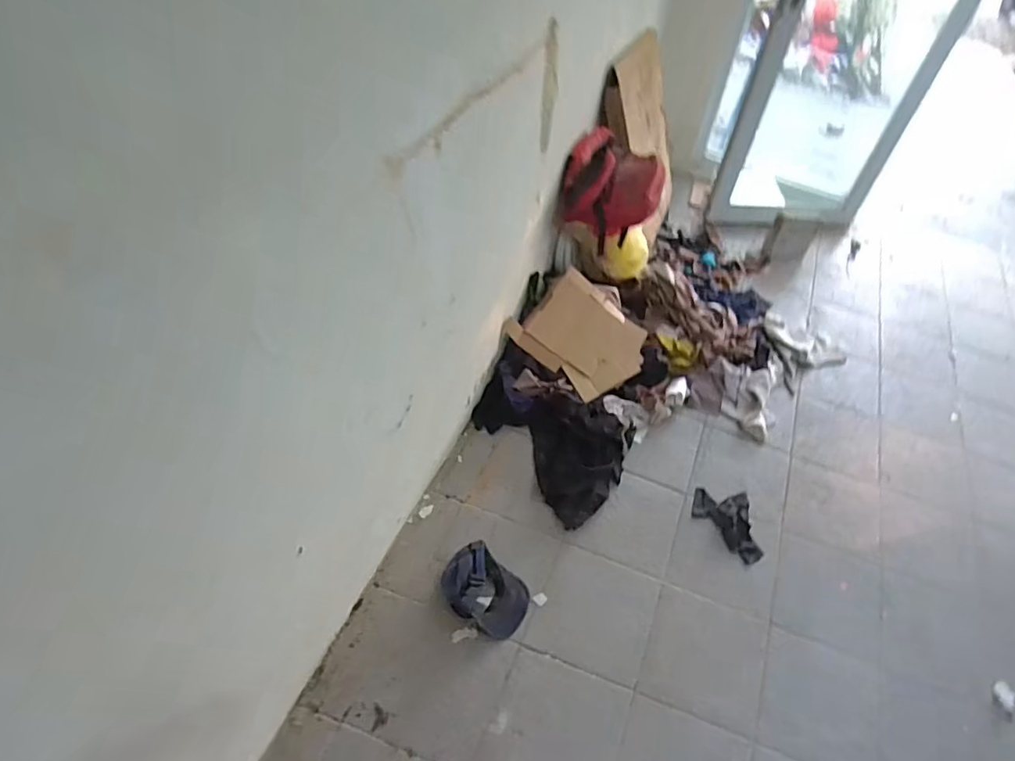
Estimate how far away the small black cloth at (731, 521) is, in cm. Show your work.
Edges: (694, 491), (763, 554)
Real size ≈ 26.6 cm
Apparent size = √((763 - 694)² + (554 - 491)²) = 93 px
Focal length ≈ 550 px
Distance = focal length × real size / apparent size = 550 × 26.6 / 93 = 157.3 cm
